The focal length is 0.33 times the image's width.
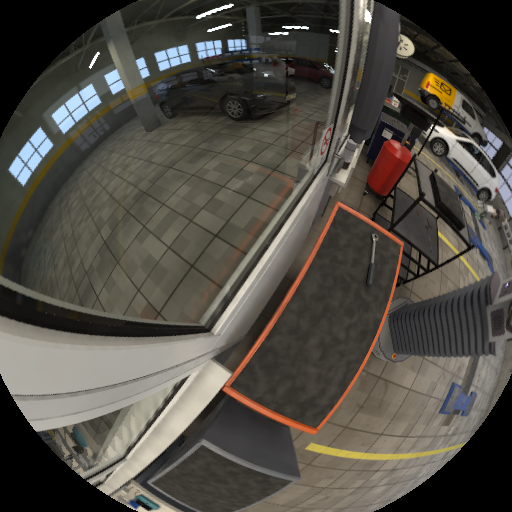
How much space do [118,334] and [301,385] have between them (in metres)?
0.622

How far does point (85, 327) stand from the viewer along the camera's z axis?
0.083m

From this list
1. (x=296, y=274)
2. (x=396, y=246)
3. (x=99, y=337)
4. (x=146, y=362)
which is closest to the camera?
(x=99, y=337)

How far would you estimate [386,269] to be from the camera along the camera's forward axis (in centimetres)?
62.7

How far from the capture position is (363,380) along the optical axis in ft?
3.453

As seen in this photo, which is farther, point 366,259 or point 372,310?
point 366,259

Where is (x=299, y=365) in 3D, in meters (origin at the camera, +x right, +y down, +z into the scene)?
(0.159, 0.401, 0.519)

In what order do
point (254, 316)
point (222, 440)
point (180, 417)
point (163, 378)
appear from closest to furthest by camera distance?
point (163, 378), point (222, 440), point (180, 417), point (254, 316)

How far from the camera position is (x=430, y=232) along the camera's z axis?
2.977 ft

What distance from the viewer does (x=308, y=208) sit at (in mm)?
706

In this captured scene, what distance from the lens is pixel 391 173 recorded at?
4.341ft

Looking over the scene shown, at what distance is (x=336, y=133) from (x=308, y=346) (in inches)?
32.67

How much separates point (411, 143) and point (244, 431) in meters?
4.983

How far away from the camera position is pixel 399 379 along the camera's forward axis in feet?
3.167

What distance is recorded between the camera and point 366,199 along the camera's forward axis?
180.6 centimetres

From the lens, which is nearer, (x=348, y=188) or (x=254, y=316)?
(x=254, y=316)

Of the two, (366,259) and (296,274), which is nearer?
(366,259)

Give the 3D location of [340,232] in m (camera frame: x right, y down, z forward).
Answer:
(0.390, -0.108, 0.713)

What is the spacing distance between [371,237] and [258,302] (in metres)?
0.651

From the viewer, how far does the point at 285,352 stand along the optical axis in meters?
0.543

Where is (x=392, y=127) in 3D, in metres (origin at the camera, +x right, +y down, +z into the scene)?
(1.869, -1.759, 1.293)

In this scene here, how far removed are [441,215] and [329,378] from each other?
1092mm

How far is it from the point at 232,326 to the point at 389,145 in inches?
85.72
